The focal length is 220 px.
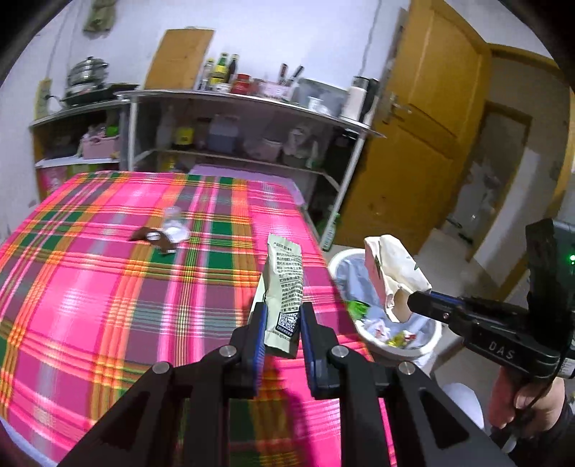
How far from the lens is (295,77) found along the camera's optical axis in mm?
981

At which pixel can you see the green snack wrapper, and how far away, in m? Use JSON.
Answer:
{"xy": [284, 291], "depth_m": 0.131}

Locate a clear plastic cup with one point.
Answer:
[174, 222]

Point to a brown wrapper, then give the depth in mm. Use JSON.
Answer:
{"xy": [155, 239], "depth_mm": 253}

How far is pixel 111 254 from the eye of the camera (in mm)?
224

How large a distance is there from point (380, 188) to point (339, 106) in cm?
51.8

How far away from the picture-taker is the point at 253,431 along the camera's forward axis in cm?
12.6

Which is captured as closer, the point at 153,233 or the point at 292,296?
the point at 292,296

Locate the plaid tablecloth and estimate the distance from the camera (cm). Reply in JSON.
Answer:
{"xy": [108, 305], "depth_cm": 17.0}

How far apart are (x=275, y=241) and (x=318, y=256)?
7.85 inches

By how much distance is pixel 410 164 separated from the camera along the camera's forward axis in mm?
1083

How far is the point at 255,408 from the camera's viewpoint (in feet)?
0.471

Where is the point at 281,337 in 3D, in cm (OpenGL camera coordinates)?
(-0.2, -4.5, -10.9)

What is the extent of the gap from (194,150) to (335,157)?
794 mm

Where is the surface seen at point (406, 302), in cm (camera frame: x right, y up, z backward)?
(10.8, -4.6, -17.3)

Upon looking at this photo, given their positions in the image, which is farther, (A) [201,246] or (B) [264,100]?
(B) [264,100]

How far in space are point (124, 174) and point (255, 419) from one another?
556 mm

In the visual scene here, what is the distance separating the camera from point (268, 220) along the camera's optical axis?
1.259 ft

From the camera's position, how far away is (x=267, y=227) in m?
0.364

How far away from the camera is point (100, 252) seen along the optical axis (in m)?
0.219

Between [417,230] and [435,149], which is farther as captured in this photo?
[417,230]
